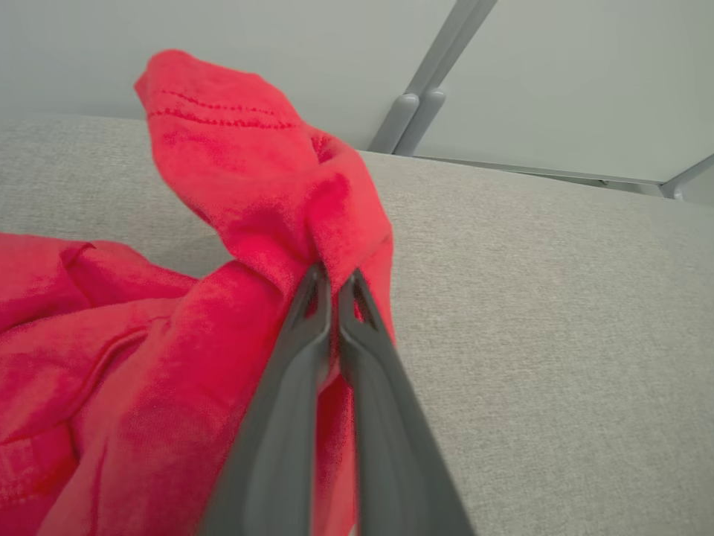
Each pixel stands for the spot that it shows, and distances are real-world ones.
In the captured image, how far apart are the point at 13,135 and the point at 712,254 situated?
2.127 feet

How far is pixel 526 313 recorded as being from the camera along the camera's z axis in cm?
26.2

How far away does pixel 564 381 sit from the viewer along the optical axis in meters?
0.248

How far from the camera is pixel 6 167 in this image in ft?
0.562

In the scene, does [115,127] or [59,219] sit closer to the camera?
[59,219]

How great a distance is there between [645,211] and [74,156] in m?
0.522

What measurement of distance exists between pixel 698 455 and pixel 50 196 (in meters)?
0.453

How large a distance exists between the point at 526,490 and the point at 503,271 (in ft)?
0.450

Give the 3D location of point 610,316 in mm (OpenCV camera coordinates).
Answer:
(194, 37, 297)

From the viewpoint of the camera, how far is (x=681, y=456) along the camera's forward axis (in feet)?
0.867

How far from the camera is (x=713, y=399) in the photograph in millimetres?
307

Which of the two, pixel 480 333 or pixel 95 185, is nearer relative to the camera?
pixel 95 185

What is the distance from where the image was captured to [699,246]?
0.421 m

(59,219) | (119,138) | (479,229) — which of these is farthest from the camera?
(479,229)

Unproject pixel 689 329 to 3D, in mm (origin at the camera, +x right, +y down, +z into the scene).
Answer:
(289, 53, 335)

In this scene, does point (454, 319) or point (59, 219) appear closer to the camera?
point (59, 219)

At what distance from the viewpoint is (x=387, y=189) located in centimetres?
27.0

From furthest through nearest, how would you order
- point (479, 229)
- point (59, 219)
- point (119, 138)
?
point (479, 229) → point (119, 138) → point (59, 219)

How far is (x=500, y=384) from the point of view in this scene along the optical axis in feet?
0.747

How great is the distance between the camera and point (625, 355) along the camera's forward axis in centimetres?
28.4

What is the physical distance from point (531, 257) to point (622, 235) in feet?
0.463

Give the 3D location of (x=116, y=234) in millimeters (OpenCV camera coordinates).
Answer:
(-127, -18, 176)

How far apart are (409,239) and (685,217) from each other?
1.301ft
